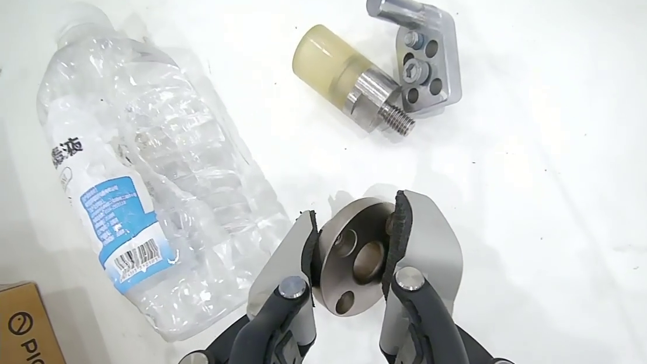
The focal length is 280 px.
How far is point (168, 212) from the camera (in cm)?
12.6
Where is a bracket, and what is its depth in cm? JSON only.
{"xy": [428, 56], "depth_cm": 11.6}
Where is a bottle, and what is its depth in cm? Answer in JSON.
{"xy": [146, 171], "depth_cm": 12.6}
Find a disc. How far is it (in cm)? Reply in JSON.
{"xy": [335, 271], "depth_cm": 10.2}
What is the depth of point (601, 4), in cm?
11.0
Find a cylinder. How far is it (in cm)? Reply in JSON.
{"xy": [344, 78], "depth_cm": 12.2}
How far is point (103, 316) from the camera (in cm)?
20.9
